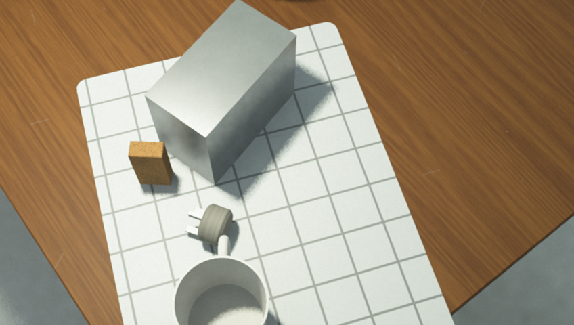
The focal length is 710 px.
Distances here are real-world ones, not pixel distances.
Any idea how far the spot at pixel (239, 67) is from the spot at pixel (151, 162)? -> 13 cm
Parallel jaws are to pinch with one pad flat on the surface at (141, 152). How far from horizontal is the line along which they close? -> 88°
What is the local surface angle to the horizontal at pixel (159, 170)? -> 90°
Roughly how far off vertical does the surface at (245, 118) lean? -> 0°
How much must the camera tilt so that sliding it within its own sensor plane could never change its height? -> 25°
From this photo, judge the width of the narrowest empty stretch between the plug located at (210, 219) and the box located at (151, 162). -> 4 cm
